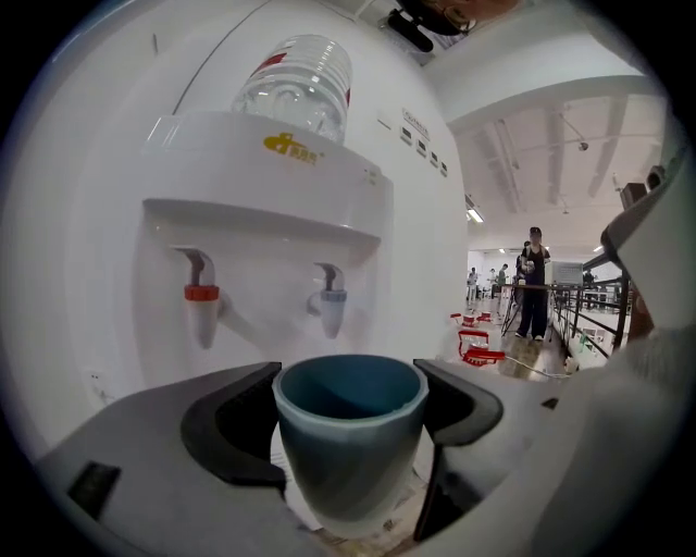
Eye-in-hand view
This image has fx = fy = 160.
What distance is the spot at (420, 298) from the camera at? Answer: 0.760 m
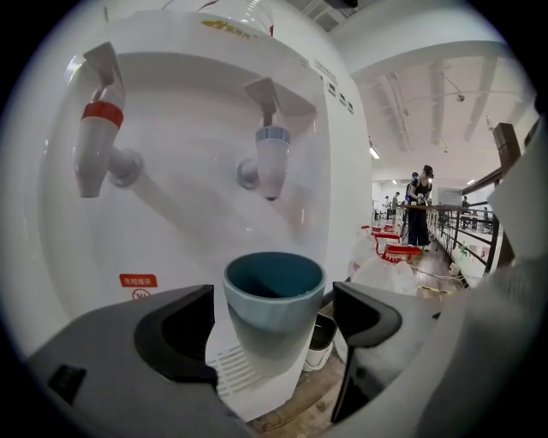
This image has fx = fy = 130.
What distance is the blue tap located at (271, 157) from the camera at? Answer: 0.082 m
